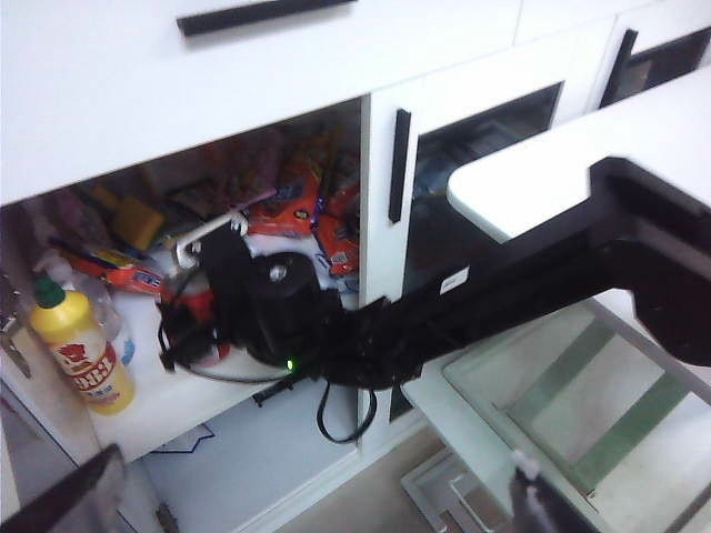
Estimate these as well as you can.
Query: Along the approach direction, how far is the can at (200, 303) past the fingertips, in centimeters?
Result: 34.9 cm
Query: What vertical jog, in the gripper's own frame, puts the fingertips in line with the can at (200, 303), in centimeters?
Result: down 19.0 cm
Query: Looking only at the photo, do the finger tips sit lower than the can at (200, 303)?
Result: yes
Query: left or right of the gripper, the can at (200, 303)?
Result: left
